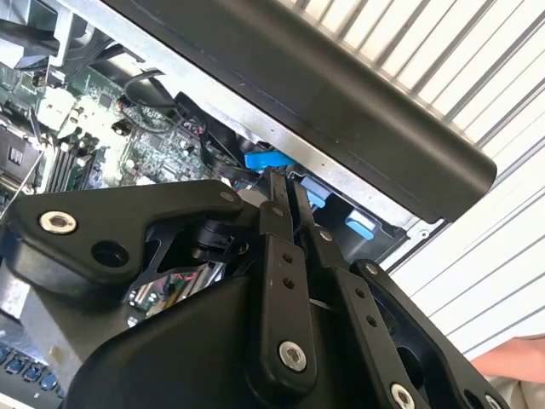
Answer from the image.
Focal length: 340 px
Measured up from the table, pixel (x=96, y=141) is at 0.000 m.
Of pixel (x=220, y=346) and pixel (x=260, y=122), pixel (x=220, y=346) is higher.
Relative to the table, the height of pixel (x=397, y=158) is 0.157 m.
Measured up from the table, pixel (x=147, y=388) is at 0.275 m.
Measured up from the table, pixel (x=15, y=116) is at 0.000 m.
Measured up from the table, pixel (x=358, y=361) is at 0.256 m.
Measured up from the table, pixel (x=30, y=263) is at 0.261 m.
